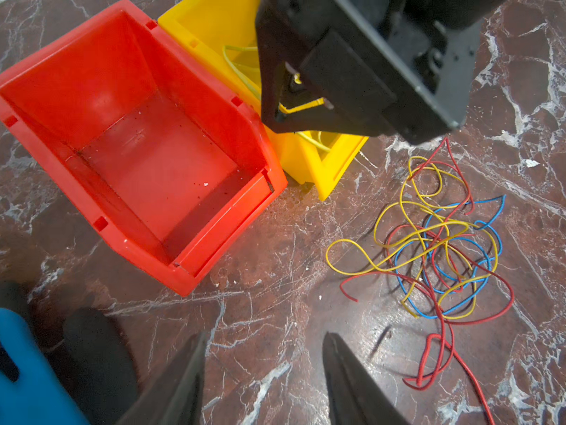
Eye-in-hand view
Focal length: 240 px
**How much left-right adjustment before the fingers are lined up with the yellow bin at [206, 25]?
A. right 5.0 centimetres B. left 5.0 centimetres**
B

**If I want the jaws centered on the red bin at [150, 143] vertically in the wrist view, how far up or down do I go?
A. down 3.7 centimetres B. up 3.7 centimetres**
B

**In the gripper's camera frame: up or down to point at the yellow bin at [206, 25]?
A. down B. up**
B

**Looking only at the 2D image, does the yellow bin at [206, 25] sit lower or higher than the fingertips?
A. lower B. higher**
B

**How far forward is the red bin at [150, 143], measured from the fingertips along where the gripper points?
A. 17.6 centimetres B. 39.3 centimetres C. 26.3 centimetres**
A

